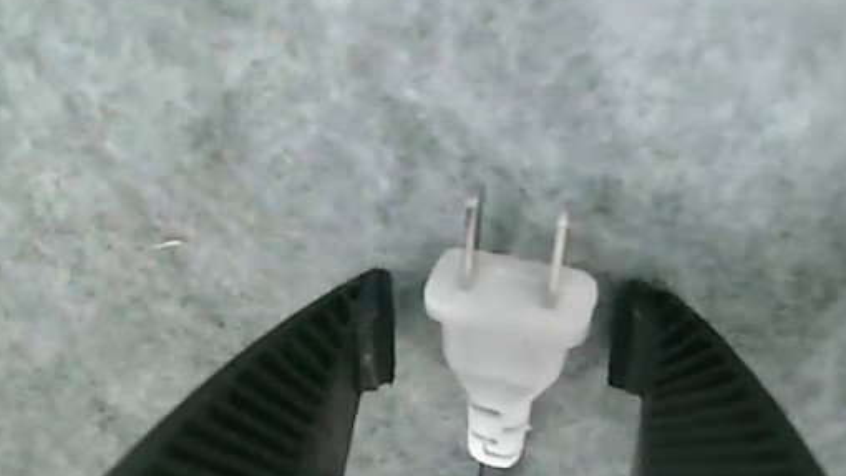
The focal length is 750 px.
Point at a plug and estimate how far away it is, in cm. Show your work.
Pixel: (511, 304)
Edge pixels: (424, 288), (564, 360)
Size in the image = sqrt((564 - 424)**2 + (360 - 288)**2) = 157 px
Physical size ~ 2.6 cm
Depth = focal length * physical size / size in the image = 750 * 2.6 / 157 = 12.4 cm
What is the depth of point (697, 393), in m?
0.099
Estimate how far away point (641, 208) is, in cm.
11.9
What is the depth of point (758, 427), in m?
0.092
